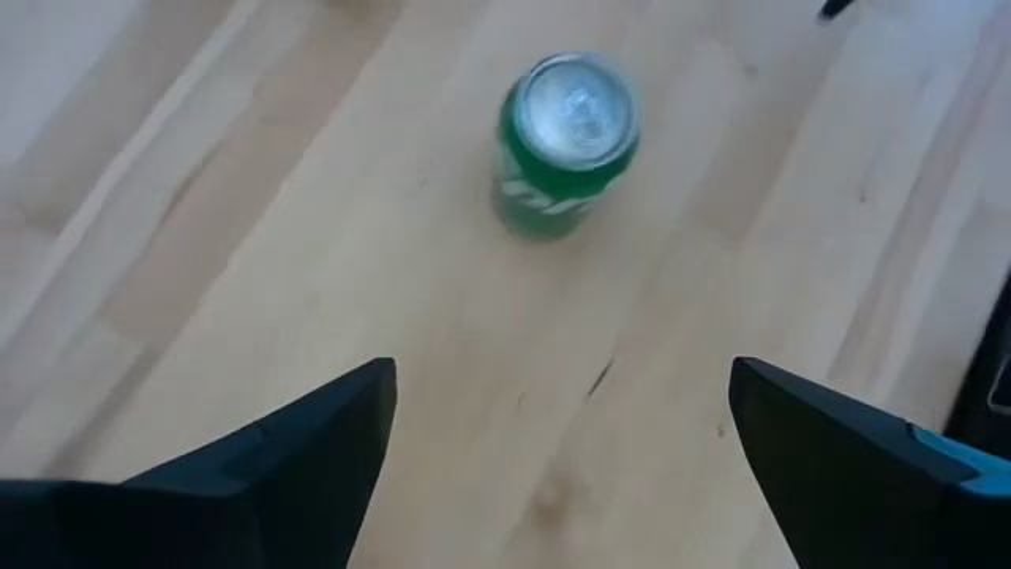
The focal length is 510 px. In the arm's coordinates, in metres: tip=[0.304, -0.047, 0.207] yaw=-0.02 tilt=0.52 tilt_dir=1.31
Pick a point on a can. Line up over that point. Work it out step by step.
Can: at (566, 146)
Spot straight below the gripper: (481, 373)
Gap right in the picture ~ 0.027 m
Gap up in the picture ~ 0.097 m
Picture right, in the arm's axes = (cos(yaw), sin(yaw)) = (cos(-0.02), sin(-0.02)) = (1.000, -0.020)
Picture up, in the arm's axes = (-sin(yaw), cos(yaw)) = (0.020, 1.000)
Move = gap right * picture right + gap up * picture up = 0.027 * (1.000, -0.020) + 0.097 * (0.020, 1.000) = (0.029, 0.096) m
New position = tip + move = (0.304, -0.047) + (0.029, 0.096) = (0.333, 0.049) m
Distance to move = sqrt(0.029**2 + 0.096**2) = 0.100 m
Lined up before moving (within 0.02 m)? 0.100 >= 0.02, so no
